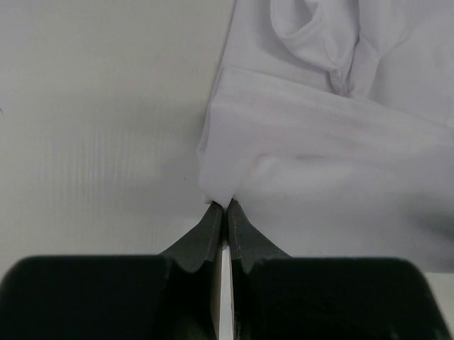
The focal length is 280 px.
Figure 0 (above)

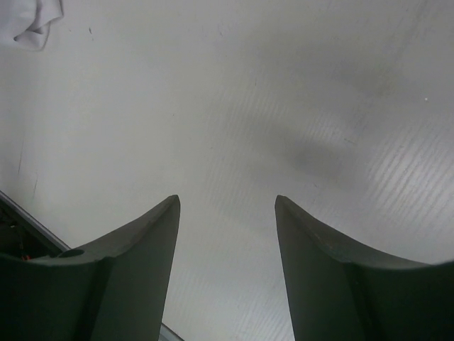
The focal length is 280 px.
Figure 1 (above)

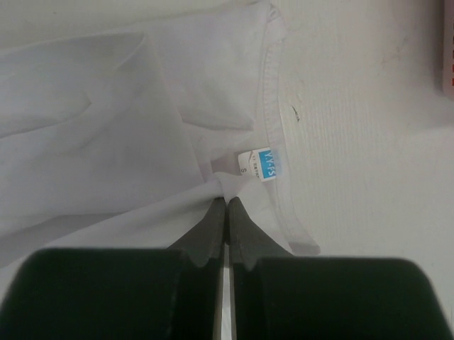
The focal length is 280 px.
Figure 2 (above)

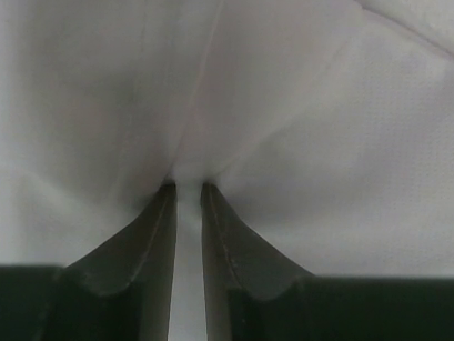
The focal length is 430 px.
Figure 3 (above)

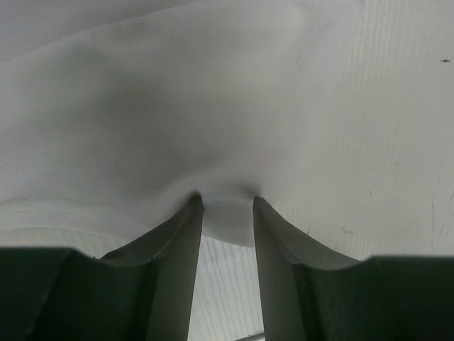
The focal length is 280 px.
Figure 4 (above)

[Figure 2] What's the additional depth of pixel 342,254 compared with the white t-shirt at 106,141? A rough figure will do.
Just about 7 centimetres.
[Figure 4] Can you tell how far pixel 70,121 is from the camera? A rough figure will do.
12 centimetres, roughly.
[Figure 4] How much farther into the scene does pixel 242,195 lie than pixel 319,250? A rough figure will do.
The gap is 8 centimetres.
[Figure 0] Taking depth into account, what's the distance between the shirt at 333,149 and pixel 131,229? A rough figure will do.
About 16 centimetres apart.
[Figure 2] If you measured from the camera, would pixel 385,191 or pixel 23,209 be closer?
Pixel 23,209 is closest.
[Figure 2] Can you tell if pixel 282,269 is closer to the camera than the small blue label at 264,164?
yes
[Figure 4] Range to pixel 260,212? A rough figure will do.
I'd say 12 centimetres.
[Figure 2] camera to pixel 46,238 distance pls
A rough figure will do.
Depth: 19 centimetres.
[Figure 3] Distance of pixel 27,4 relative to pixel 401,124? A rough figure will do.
Approximately 12 centimetres.
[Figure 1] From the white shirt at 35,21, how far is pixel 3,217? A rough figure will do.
They're about 28 centimetres apart.
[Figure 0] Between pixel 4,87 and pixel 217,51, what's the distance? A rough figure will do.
approx 15 centimetres
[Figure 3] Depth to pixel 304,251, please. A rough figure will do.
That's 16 centimetres.
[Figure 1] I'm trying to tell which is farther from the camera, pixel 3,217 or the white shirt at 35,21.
It's pixel 3,217.
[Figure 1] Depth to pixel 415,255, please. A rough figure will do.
The depth is 20 centimetres.
